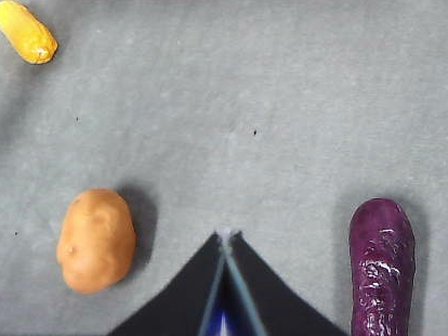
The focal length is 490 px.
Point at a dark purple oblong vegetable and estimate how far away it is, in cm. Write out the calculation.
Position in the image: (383, 244)
Opposite edges: (352, 270), (415, 269)
Apparent span = √((415 - 352)² + (270 - 269)²) = 63 px
Actual span ≈ 4.1 cm
Distance from the camera = focal length × actual span / apparent span = 490 × 4.1 / 63 = 31.9 cm
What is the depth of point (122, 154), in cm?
49.5
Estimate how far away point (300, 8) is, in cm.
47.6
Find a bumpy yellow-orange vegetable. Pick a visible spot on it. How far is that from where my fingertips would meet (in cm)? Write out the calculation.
Where the fingertips would meet: pixel (229, 244), depth ≈ 13.4 cm
Bumpy yellow-orange vegetable: pixel (29, 37), depth ≈ 56.9 cm
Ahead = object depth - fingertip depth = 56.9 - 13.4 = 43.5 cm
Right of the fingertips ≈ -23.2 cm
Down from the fingertips ≈ -15.7 cm
Total distance = √(ahead² + right² + down²) = √(43.5² + (-23.2)² + (-15.7)²) = 51.7 cm
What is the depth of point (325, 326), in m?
0.085
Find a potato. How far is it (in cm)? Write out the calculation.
Position in the image: (96, 243)
Opposite edges: (84, 292), (110, 189)
Apparent span = √((110 - 84)² + (292 - 189)²) = 106 px
Actual span ≈ 8.9 cm
Distance from the camera = focal length × actual span / apparent span = 490 × 8.9 / 106 = 41.1 cm
